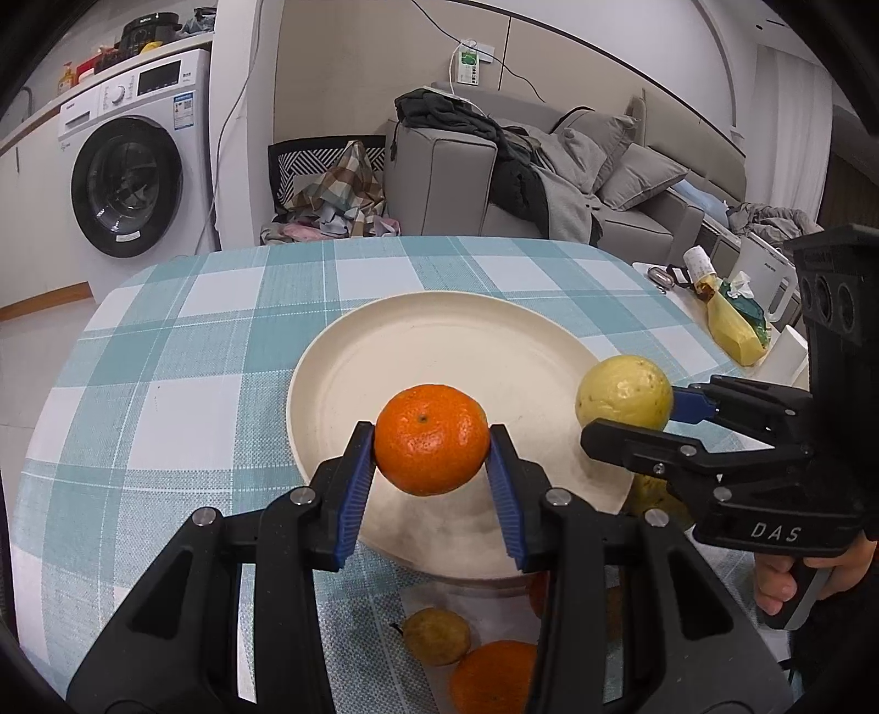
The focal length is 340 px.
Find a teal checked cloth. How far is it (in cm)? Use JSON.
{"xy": [193, 357], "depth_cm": 20.2}
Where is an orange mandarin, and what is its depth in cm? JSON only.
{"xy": [432, 440], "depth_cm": 10.2}
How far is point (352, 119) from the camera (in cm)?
121.5
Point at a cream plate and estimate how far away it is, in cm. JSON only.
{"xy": [440, 341], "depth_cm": 23.7}
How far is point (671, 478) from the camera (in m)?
0.096
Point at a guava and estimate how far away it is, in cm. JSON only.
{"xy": [624, 391], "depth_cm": 12.6}
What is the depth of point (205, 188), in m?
0.792
